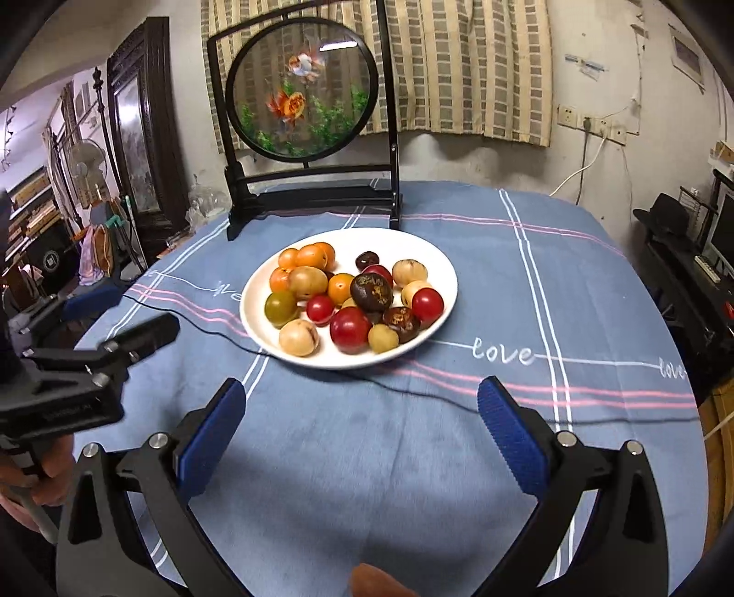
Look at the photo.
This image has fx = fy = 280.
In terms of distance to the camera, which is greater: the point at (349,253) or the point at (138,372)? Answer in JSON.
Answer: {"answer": "point at (349,253)"}
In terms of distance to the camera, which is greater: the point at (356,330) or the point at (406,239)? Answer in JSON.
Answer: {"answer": "point at (406,239)"}
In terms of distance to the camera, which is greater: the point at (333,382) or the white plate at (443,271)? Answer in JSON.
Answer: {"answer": "white plate at (443,271)"}
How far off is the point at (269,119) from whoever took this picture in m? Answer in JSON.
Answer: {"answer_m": 0.436}
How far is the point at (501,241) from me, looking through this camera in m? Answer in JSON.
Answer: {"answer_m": 0.400}
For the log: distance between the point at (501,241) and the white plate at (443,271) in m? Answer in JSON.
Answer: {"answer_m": 0.152}
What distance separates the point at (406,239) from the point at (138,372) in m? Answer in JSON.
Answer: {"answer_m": 0.414}
